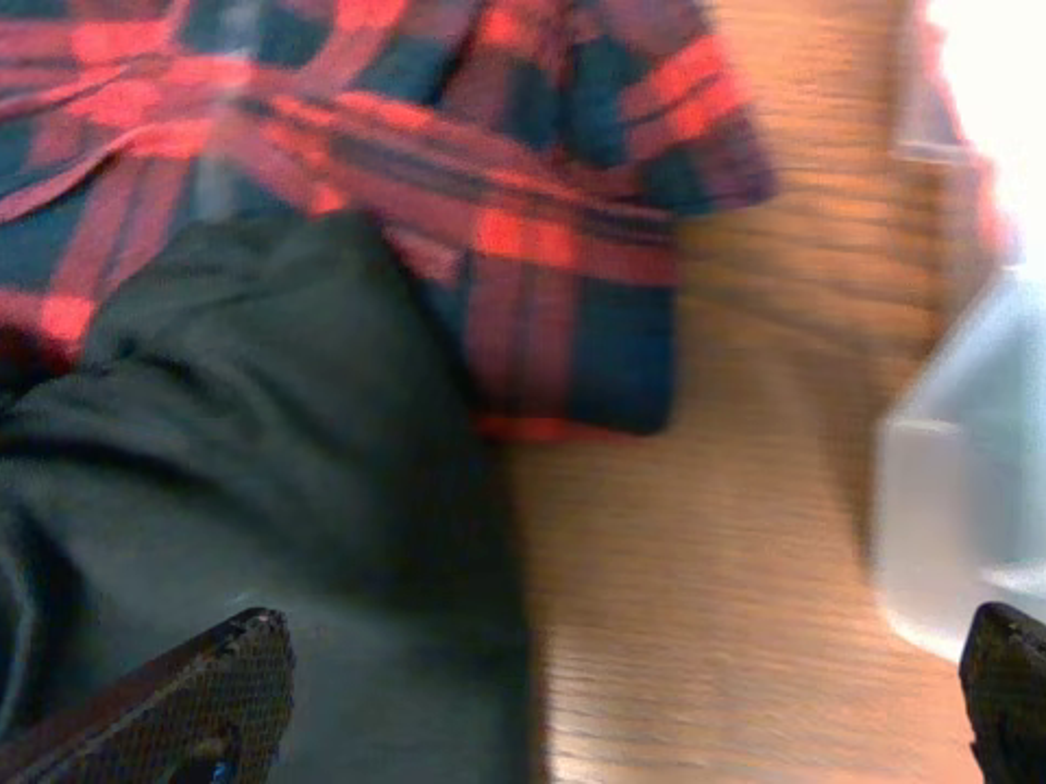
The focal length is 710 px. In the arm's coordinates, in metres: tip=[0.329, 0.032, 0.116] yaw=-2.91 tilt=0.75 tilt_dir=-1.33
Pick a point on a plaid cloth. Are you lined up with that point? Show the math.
Plaid cloth: at (528, 127)
Spot straight below the gripper: (612, 624)
Gap right in the picture ≈ -0.027 m
Gap up in the picture ≈ 0.147 m
Picture right, in the arm's axes = (cos(yaw), sin(yaw)) = (cos(-2.91), sin(-2.91)) = (-0.973, -0.230)
Picture up, in the arm's axes = (-sin(yaw), cos(yaw)) = (0.230, -0.973)
Move = gap right × picture right + gap up × picture up = -0.027 × (-0.973, -0.230) + 0.147 × (0.230, -0.973) = (0.060, -0.137) m
Goal = tip + move = (0.329, 0.032) + (0.060, -0.137) = (0.389, -0.105) m
Distance to move = √(0.060² + (-0.137)²) = 0.150 m
Lined up (within 0.02 m)? 0.150 ≥ 0.02, so no
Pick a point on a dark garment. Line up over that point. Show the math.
Dark garment: at (242, 469)
Spot straight below the gripper: (612, 624)
Gap right in the picture ≈ -0.092 m
Gap up in the picture ≈ 0.037 m
Picture right, in the arm's axes = (cos(yaw), sin(yaw)) = (cos(-2.91), sin(-2.91)) = (-0.973, -0.230)
Picture up, in the arm's axes = (-sin(yaw), cos(yaw)) = (0.230, -0.973)
Move = gap right × picture right + gap up × picture up = -0.092 × (-0.973, -0.230) + 0.037 × (0.230, -0.973) = (0.098, -0.015) m
Goal = tip + move = (0.329, 0.032) + (0.098, -0.015) = (0.427, 0.017) m
Distance to move = √(0.098² + (-0.015)²) = 0.099 m
Already lined up (within 0.02 m)? 0.099 ≥ 0.02, so no
